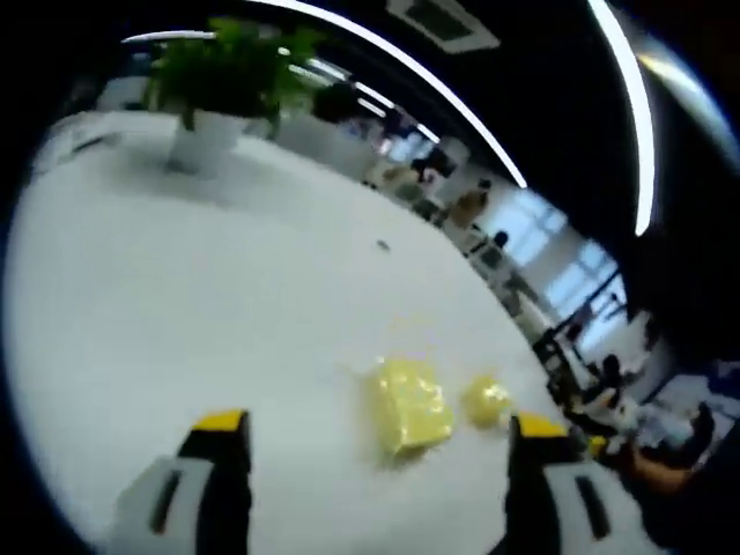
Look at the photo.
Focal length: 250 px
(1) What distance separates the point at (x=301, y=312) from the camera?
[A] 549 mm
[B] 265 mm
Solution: B
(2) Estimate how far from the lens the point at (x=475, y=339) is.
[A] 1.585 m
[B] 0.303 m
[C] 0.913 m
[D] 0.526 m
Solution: D
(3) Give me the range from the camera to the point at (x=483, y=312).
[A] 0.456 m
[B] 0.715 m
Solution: B
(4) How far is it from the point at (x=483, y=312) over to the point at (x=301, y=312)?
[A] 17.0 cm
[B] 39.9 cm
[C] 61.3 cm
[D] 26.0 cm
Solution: C
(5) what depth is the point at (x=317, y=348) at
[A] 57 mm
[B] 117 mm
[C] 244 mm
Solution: C
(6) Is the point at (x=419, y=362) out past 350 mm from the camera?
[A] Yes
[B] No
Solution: B
